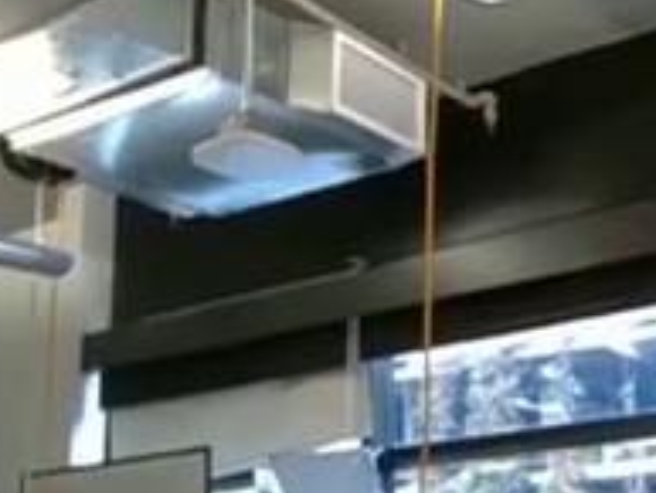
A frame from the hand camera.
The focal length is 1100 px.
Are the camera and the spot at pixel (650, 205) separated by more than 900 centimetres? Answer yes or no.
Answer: No.
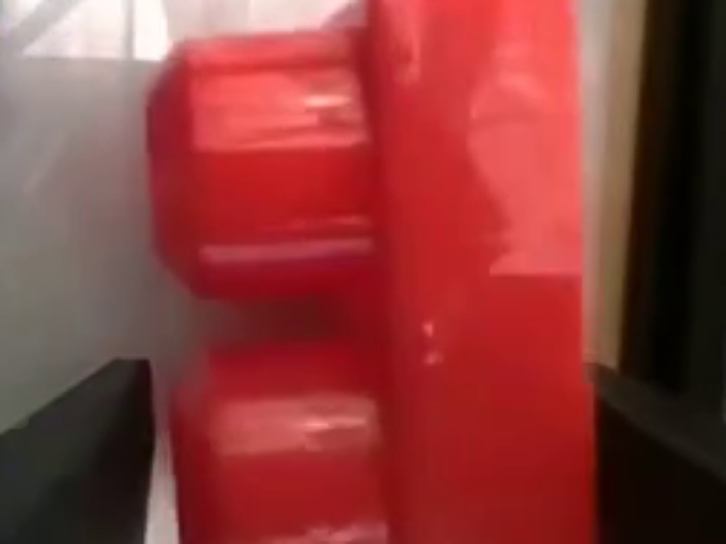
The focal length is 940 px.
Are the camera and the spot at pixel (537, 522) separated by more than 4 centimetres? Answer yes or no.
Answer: Yes.
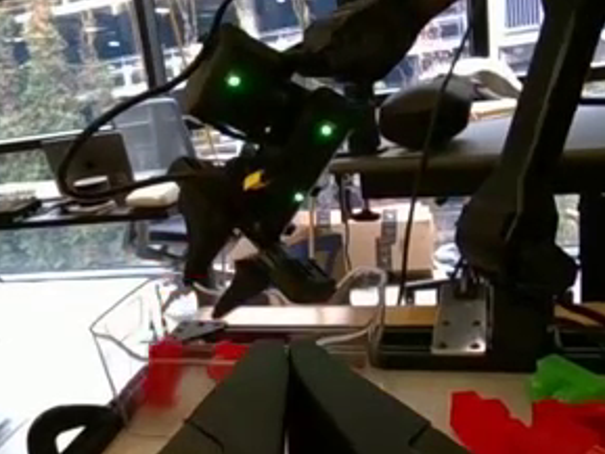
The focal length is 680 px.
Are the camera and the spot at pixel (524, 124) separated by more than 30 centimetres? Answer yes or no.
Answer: Yes.
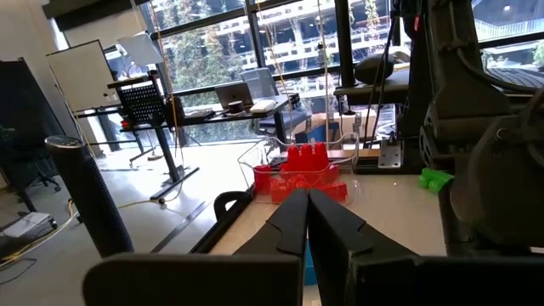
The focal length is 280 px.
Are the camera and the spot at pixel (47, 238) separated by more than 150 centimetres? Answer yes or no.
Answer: Yes.
